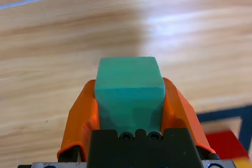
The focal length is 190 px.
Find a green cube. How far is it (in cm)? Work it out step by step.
Pixel: (129, 87)
Edges: (95, 97), (165, 94)
Apparent size = sqrt((165 - 95)^2 + (97 - 94)^2) = 70 px
True size: about 4.0 cm
Distance from the camera = focal length * true size / apparent size = 190 * 4.0 / 70 = 10.9 cm
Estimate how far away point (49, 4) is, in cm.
16.1
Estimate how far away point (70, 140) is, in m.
0.086
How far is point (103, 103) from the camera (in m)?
0.114
